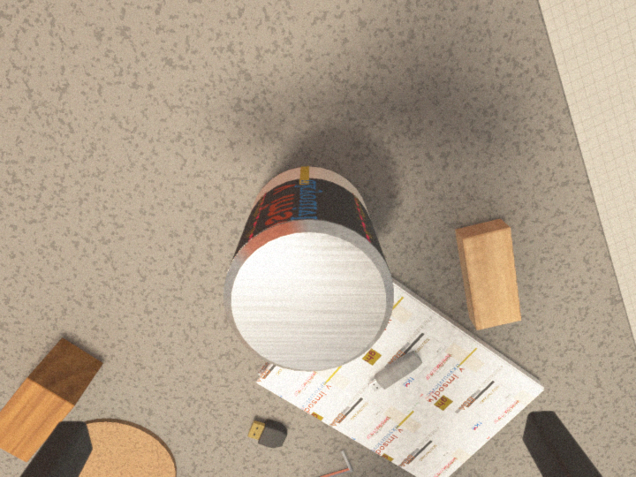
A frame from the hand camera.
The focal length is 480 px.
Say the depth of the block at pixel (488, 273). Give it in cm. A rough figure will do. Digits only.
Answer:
30
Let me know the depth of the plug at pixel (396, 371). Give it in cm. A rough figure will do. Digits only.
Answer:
33
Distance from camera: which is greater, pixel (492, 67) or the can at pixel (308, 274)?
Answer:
pixel (492, 67)
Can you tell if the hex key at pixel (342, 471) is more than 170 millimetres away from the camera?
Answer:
Yes.
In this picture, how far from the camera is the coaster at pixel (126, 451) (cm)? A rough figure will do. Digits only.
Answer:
37
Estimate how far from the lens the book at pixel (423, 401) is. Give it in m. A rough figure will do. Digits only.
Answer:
0.35
